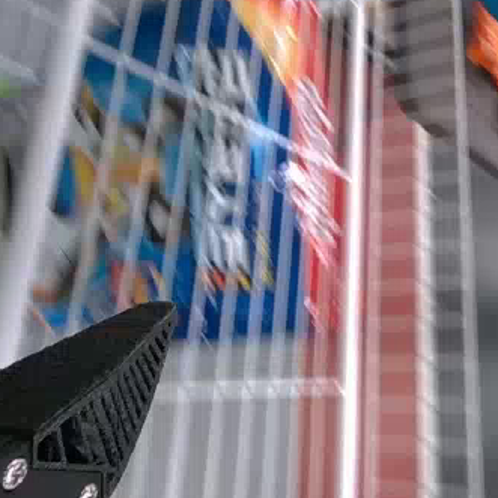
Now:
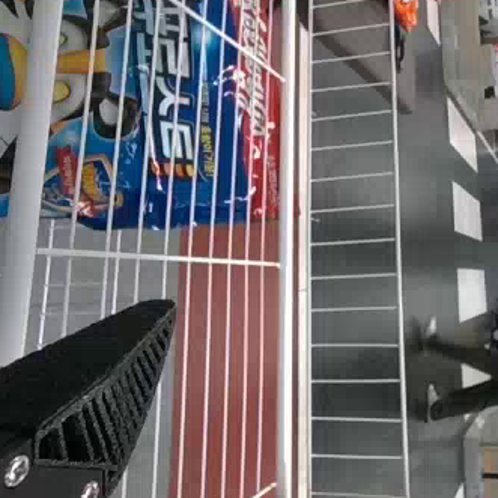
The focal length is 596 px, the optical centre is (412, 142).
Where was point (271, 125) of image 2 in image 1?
[336, 225]
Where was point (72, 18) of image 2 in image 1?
[132, 125]
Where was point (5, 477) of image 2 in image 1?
on the gripper
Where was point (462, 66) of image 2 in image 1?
out of view
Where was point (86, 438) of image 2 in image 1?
on the gripper
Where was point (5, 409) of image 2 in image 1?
on the gripper
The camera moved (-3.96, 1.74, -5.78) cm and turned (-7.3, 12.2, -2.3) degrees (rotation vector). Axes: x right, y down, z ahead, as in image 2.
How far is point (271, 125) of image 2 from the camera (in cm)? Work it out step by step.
In image 1: (336, 225)
Lens distortion: small
With the camera's turn undone = (336, 225) rotated by (7.3, -12.2, 2.3) degrees = (201, 145)
Shift in x = 201 − 271 = -70 px
Pixels from centre = 201 − 412 = -211 px
Depth = (focal length × move right − pixels from centre × move ahead) / shift = (596 × (-3.96) − (-211) × (-5.78)) / (-70) = (-2360.16 − 1219.58) / (-70) = -3579.74 / (-70) = 51.1 cm
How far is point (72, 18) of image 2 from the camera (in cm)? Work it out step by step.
In image 1: (132, 125)
Lens distortion: small
With the camera's turn undone = (132, 125) rotated by (7.3, -12.2, 2.3) degrees = (-46, 24)
Shift in x = -46 − 72 = -118 px
Pixels from centre = -46 − 412 = -458 px
Depth = (focal length × move right − pixels from centre × move ahead) / shift = (596 × (-3.96) − (-458) × (-5.78)) / (-118) = (-2360.16 − 2647.24) / (-118) = -5007.4 / (-118) = 42.4 cm
